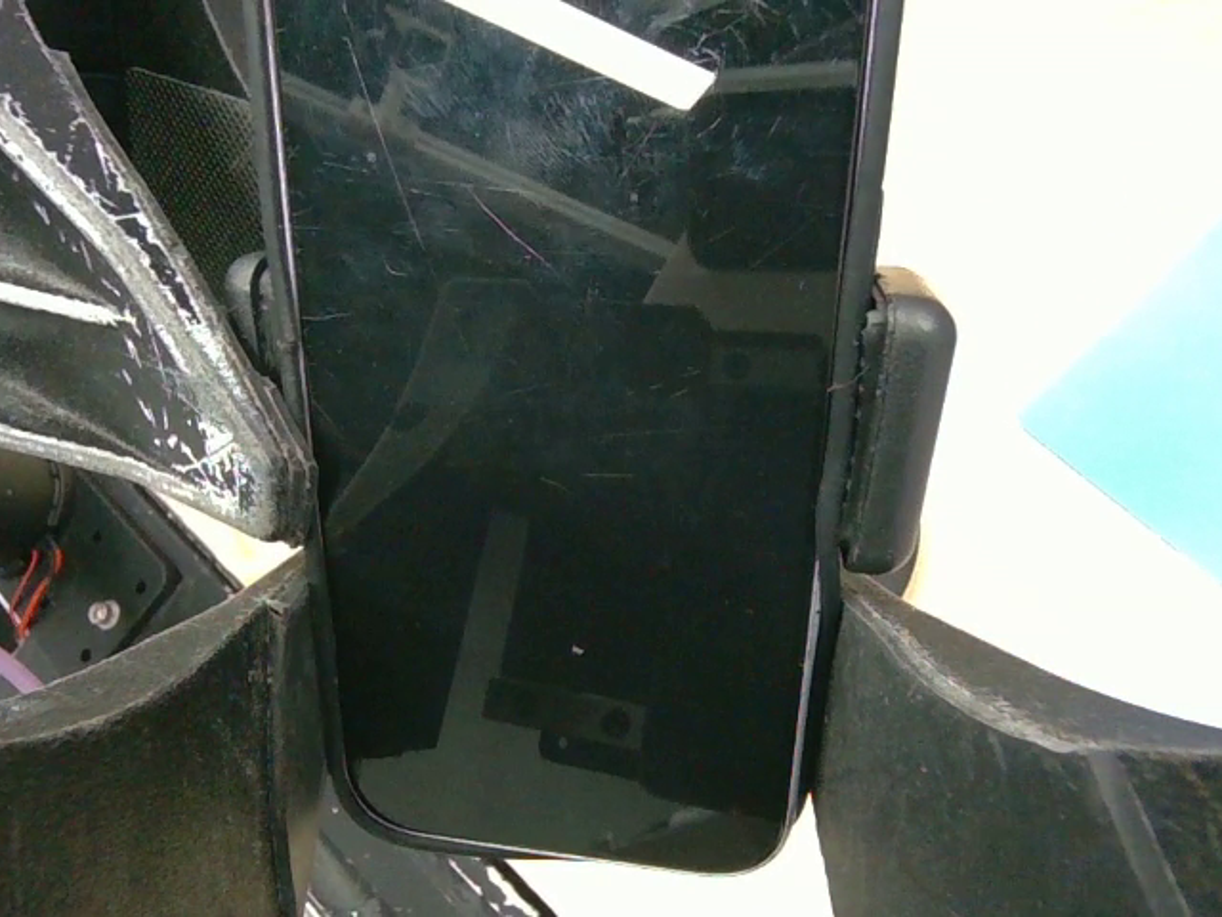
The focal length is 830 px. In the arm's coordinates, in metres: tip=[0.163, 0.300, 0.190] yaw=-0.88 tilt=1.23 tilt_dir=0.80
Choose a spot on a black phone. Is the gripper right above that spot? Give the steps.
Black phone: pixel (579, 205)
Where the gripper would land: (571, 557)
Offset right in the image ≈ 0.021 m
Offset up in the image ≈ 0.029 m
Image right, in the arm's axes = (cos(yaw), sin(yaw)) = (cos(-0.88), sin(-0.88)) = (0.637, -0.771)
Image up, in the arm's axes = (-sin(yaw), cos(yaw)) = (0.771, 0.637)
Move = offset right · image right + offset up · image up = 0.021 · (0.637, -0.771) + 0.029 · (0.771, 0.637) = (0.036, 0.002) m
Goal = tip + move = (0.163, 0.300) + (0.036, 0.002) = (0.199, 0.302) m
Distance to move = √(0.036² + 0.002²) = 0.036 m
Lined up (within 0.02 m)? 0.036 ≥ 0.02, so no
